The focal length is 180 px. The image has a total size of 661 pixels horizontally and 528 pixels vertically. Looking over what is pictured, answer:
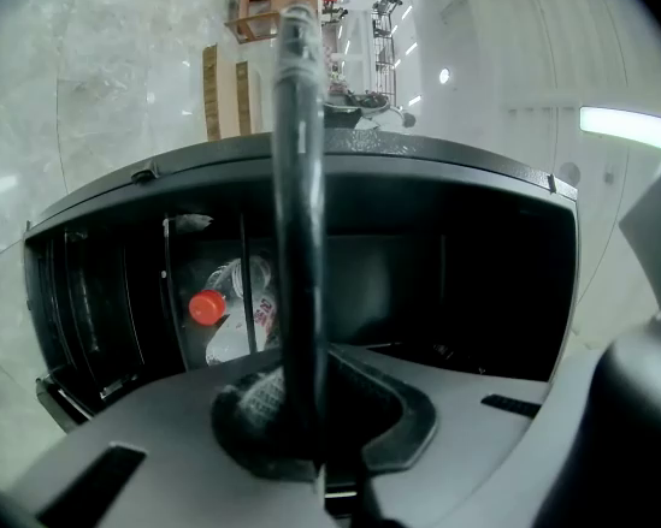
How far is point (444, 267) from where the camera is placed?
0.456 metres

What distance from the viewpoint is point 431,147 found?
0.403ft

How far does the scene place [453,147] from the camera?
0.123m

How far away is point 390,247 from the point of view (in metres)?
0.447

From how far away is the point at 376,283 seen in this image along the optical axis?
1.486ft

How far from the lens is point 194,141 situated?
0.832m

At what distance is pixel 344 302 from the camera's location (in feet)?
1.475

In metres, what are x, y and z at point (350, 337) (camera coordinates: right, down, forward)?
(0.054, 0.191, 0.458)

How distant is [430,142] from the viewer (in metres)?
0.122

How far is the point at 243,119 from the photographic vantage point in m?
1.121

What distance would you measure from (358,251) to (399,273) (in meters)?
0.122

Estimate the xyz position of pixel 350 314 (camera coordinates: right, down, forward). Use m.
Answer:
(0.052, 0.128, 0.454)

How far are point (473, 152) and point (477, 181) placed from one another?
1.04 inches

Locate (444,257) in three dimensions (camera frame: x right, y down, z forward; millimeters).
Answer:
(309, -14, 454)
